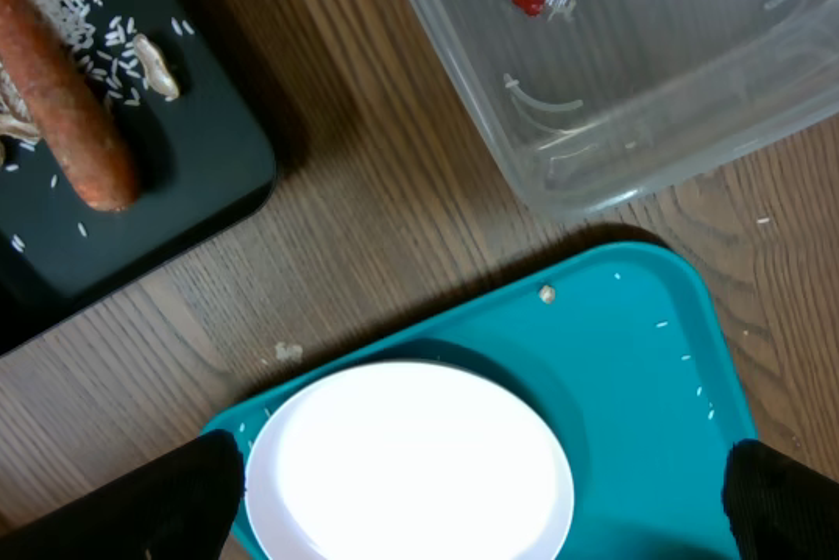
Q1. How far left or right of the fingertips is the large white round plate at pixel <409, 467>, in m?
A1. Left by 0.045 m.

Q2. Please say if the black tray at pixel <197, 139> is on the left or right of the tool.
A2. Left.

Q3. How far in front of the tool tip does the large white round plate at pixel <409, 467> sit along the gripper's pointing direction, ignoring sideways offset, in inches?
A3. 5.9 in.

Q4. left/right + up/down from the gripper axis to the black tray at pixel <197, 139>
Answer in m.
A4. Left by 0.137 m, up by 0.027 m.

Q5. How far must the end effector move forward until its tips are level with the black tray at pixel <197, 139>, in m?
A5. 0.173 m.

